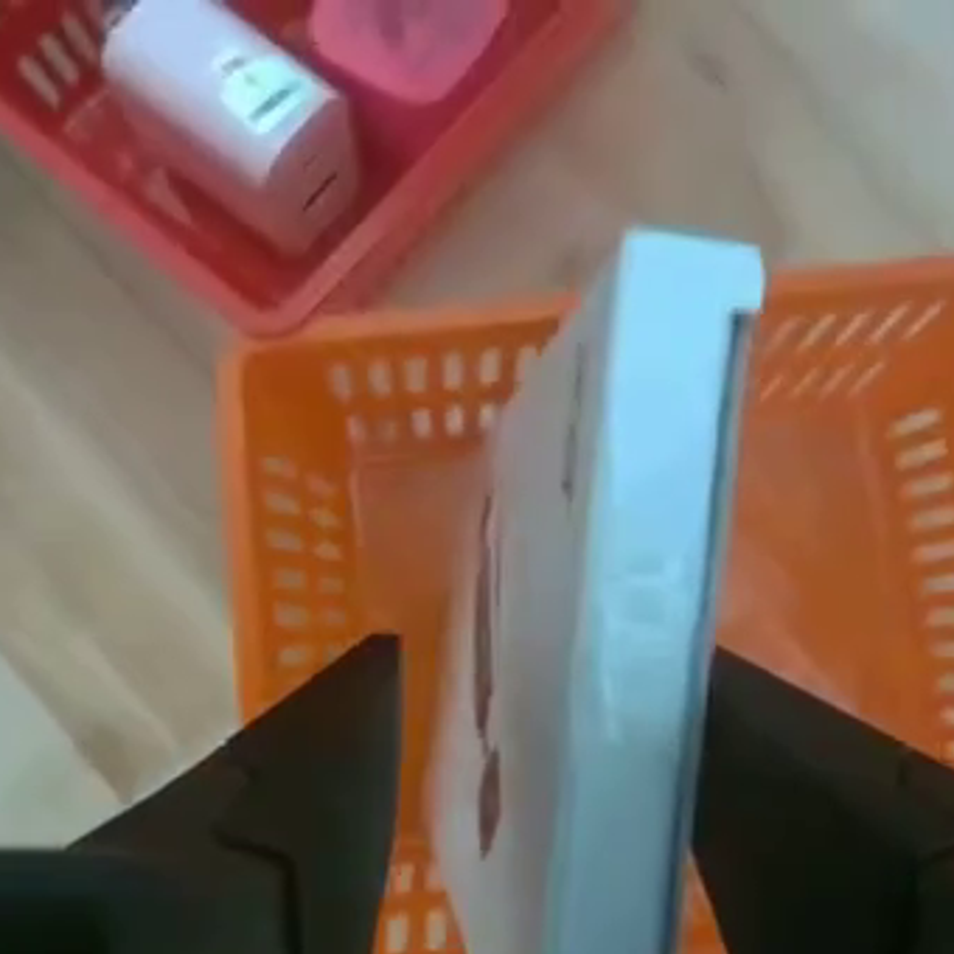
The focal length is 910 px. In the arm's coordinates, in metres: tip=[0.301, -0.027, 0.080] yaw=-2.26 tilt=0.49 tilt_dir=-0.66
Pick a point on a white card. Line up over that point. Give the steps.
White card: at (601, 565)
Where the gripper would land: (538, 667)
Gap right in the image: about 0.004 m
Gap up in the image: about 0.010 m
Image right, in the arm's axes = (cos(yaw), sin(yaw)) = (cos(-2.26), sin(-2.26)) = (-0.636, -0.772)
Image up, in the arm's axes = (-sin(yaw), cos(yaw)) = (0.772, -0.636)
Move = gap right * image right + gap up * image up = 0.004 * (-0.636, -0.772) + 0.010 * (0.772, -0.636) = (0.005, -0.009) m
New position = tip + move = (0.301, -0.027) + (0.005, -0.009) = (0.306, -0.036) m
Distance to move = sqrt(0.005^2 + (-0.009)^2) = 0.010 m
Already lined up (within 0.02 m)? 0.010 < 0.02, so yes
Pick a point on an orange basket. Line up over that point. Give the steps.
Orange basket: at (952, 534)
Where the gripper would land: (538, 667)
Gap right in the image: about 0.094 m
Gap up in the image: about 0.024 m
Image right, in the arm's axes = (cos(yaw), sin(yaw)) = (cos(-2.26), sin(-2.26)) = (-0.636, -0.772)
Image up, in the arm's axes = (-sin(yaw), cos(yaw)) = (0.772, -0.636)
Move = gap right * image right + gap up * image up = 0.094 * (-0.636, -0.772) + 0.024 * (0.772, -0.636) = (-0.041, -0.088) m
New position = tip + move = (0.301, -0.027) + (-0.041, -0.088) = (0.260, -0.115) m
Distance to move = sqrt((-0.041)^2 + (-0.088)^2) = 0.097 m
Already lined up (within 0.02 m)? 0.097 >= 0.02, so no
